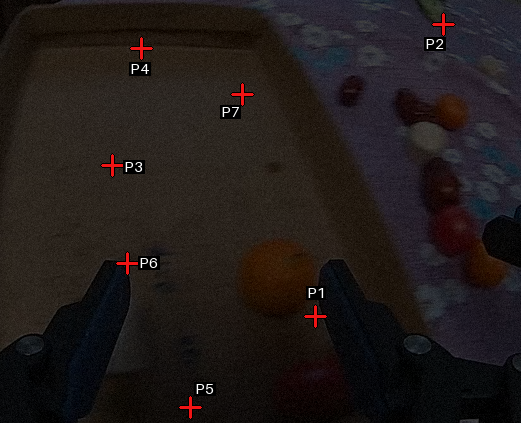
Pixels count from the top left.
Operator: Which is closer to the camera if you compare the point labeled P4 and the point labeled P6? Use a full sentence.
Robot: Between the point labeled P4 and the point labeled P6, the one that comes first in depth is the point labeled P6.
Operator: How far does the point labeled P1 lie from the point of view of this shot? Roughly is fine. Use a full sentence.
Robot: The distance between the lens and the point labeled P1 is 195 mm.
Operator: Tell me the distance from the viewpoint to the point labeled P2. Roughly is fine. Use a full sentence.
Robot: The z-distance from the camera to the point labeled P2 is 468 mm.
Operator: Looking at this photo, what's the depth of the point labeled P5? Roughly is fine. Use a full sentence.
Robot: In this image, the depth of the point labeled P5 is roughly 154 mm.
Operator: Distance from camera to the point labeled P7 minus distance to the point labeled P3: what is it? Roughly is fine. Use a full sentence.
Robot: The offset in depth of the point labeled P7 relative to the point labeled P3 is 67 mm.
